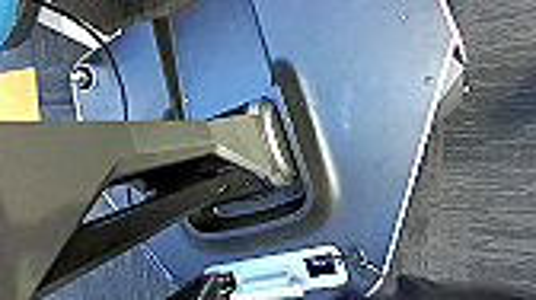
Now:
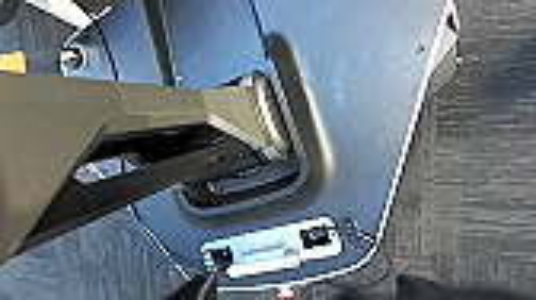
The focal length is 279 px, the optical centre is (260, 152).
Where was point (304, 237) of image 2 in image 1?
[308, 266]
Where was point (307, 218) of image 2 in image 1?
[313, 246]
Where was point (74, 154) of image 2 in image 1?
[84, 202]
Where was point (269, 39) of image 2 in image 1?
[276, 67]
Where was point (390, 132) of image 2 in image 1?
[397, 162]
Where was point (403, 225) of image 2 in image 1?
[410, 250]
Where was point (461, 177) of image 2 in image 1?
[468, 202]
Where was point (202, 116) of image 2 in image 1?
[209, 147]
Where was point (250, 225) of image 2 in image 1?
[254, 250]
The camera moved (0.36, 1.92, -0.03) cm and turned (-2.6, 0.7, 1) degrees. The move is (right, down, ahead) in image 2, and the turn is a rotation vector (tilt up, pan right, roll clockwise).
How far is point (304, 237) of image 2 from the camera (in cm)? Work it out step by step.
In image 1: (308, 266)
Lens distortion: small
Corrected for the turn = (308, 266) rotated by (2.6, -0.7, -1) degrees = (306, 250)
Parallax in y = 250 - 237 = 13 px
Pixels from centre = 250 - 152 = 98 px
Depth = (focal length * move down - pixels from centre * move ahead) / parallax = (279 * 1.92 - 98 * (-0.03)) / 13 = (535.68 - (-2.94)) / 13 = 538.62 / 13 = 41.4 cm
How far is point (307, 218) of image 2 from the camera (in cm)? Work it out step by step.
In image 1: (313, 246)
Lens distortion: small
Corrected for the turn = (313, 246) rotated by (2.6, -0.7, -1) degrees = (310, 231)
Parallax in y = 231 - 218 = 13 px
Pixels from centre = 231 - 152 = 79 px
Depth = (focal length * move down - pixels from centre * move ahead) / parallax = (279 * 1.92 - 79 * (-0.03)) / 13 = (535.68 - (-2.37)) / 13 = 538.05 / 13 = 41.4 cm
